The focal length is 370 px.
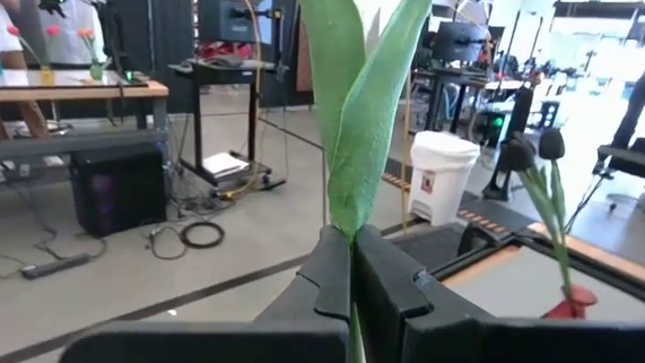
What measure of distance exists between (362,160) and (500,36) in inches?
220.13

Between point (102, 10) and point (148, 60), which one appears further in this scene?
point (148, 60)

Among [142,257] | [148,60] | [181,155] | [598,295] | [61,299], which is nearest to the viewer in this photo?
[598,295]

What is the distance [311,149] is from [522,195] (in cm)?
211.5

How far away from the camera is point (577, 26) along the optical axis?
4605 mm

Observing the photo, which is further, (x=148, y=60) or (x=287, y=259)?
(x=148, y=60)

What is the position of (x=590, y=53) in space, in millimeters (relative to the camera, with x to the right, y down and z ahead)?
(3307, -1578, 4585)

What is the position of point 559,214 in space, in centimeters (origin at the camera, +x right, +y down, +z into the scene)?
(32.0, 4.4, 49.9)

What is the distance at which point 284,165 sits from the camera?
3480mm

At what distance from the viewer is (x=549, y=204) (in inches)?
19.63

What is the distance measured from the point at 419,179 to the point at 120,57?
226.5 centimetres

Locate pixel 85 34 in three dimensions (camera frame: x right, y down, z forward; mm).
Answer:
(-1508, -932, 2256)

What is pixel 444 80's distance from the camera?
4.154 m

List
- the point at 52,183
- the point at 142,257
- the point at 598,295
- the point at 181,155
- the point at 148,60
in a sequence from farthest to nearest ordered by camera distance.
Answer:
the point at 148,60 > the point at 181,155 > the point at 52,183 > the point at 142,257 > the point at 598,295

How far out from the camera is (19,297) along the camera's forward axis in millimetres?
1612

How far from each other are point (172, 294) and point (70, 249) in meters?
0.740

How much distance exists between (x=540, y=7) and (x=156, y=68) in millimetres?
4769

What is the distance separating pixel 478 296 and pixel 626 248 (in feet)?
9.182

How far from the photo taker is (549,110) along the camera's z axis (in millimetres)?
4950

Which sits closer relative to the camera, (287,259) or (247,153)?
(287,259)

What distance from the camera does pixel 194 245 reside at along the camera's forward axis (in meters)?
2.139

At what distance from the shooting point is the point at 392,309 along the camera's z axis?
0.064m

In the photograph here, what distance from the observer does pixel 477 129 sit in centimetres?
479.5
